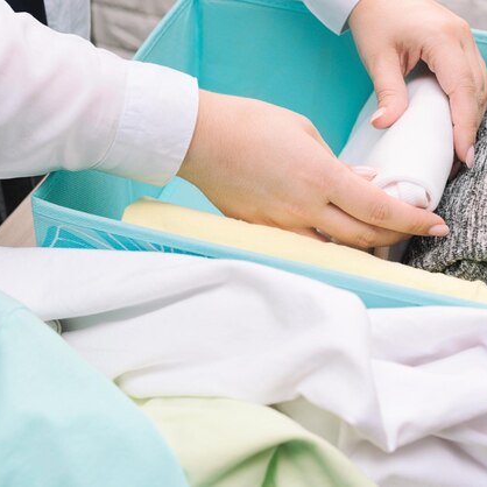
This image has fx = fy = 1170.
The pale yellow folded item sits 69.8 cm from the camera.
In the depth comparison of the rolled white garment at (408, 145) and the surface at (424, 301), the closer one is the surface at (424, 301).
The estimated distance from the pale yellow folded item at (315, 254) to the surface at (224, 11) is 32.0 cm.
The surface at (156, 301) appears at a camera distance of 63.7 cm.
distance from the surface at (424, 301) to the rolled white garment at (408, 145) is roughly 16.7 cm
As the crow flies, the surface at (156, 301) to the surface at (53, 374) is 7.2 cm.
